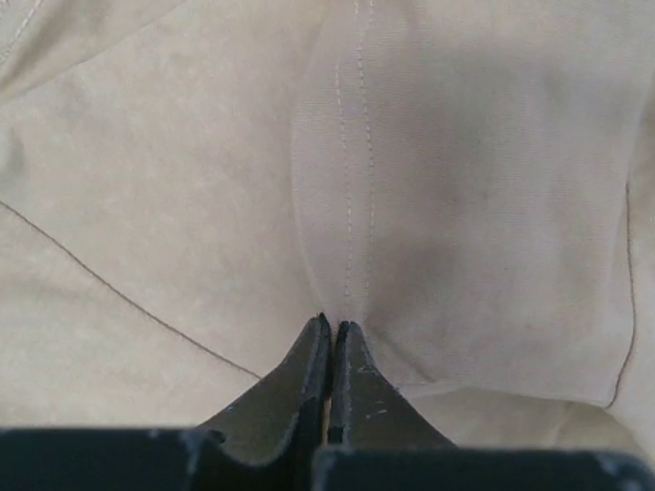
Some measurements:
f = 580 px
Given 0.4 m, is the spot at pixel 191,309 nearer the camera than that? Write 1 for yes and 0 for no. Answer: 1
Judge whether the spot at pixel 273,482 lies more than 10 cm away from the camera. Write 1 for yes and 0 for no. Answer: 0
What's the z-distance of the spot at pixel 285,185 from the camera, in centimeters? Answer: 19.0
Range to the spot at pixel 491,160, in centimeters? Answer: 17.5
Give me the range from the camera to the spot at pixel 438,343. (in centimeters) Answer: 18.7
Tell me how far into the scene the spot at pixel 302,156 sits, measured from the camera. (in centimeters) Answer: 17.9
